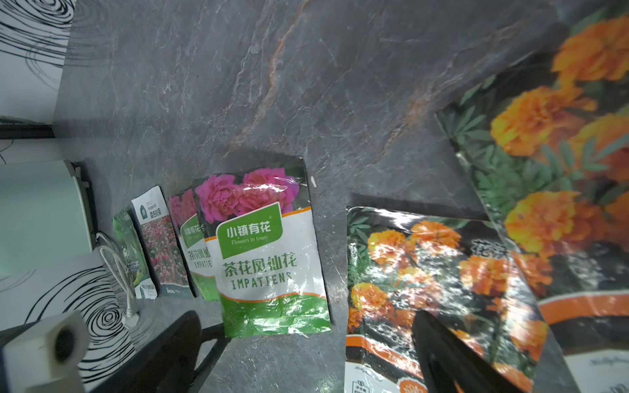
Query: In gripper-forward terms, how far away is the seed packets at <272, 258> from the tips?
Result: 3.3 in from the fingertips.
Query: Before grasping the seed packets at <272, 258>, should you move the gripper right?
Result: No
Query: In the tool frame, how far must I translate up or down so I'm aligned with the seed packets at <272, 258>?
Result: It's 1.6 in down.
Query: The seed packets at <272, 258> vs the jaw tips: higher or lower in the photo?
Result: The seed packets at <272, 258> is higher in the photo.
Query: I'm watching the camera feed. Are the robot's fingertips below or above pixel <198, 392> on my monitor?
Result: The robot's fingertips appear above pixel <198, 392> in the photo.
